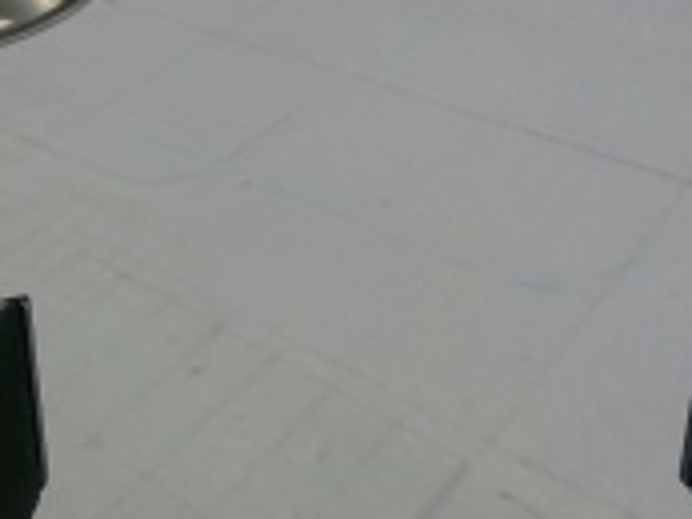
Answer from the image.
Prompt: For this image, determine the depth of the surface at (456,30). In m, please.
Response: 0.368 metres or so.

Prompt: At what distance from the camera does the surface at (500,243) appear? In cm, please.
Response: Approximately 26.1 centimetres.

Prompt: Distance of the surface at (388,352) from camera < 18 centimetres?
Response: no

